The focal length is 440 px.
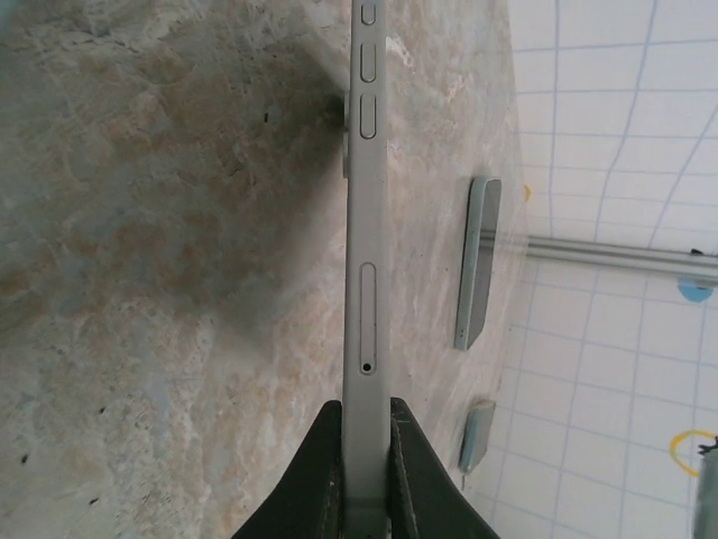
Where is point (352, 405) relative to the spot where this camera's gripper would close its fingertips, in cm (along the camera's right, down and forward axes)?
(-0.2, -1.1, -2.3)

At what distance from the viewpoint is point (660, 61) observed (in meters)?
0.411

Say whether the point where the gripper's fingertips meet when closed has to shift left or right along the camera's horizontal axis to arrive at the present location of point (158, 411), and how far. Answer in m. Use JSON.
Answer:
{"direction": "left", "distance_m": 0.051}

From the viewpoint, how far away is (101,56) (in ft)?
0.276

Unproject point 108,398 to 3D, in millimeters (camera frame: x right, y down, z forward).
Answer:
(-55, 28, 96)

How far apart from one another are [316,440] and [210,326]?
0.196 feet

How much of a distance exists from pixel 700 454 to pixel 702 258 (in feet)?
0.982

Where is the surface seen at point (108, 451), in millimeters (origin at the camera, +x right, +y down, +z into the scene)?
(-56, 41, 98)

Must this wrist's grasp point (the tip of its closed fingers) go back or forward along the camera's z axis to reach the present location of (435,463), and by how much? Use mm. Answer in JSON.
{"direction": "back", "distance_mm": 29}

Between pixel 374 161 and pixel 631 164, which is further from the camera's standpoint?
pixel 631 164

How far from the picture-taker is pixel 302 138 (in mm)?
145

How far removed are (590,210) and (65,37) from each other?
73.4cm

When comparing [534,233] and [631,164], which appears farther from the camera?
[534,233]

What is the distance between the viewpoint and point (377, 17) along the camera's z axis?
0.322ft

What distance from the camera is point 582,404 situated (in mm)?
716

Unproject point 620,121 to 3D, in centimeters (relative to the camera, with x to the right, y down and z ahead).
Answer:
(29.9, -17.0, 49.4)

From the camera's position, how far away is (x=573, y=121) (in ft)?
1.694

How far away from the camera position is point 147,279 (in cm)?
10.1

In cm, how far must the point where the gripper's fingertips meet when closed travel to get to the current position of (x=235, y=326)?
5.3

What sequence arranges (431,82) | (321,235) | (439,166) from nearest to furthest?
(321,235), (431,82), (439,166)

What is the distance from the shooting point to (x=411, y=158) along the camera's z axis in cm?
23.3

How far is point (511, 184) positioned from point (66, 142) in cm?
51.2

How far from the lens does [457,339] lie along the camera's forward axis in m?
0.379

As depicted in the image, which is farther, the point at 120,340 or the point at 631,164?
the point at 631,164

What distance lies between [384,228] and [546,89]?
48.7cm

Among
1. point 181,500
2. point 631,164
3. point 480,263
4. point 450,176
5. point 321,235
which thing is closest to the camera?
point 181,500

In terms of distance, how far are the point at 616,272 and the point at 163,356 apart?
83.1 cm
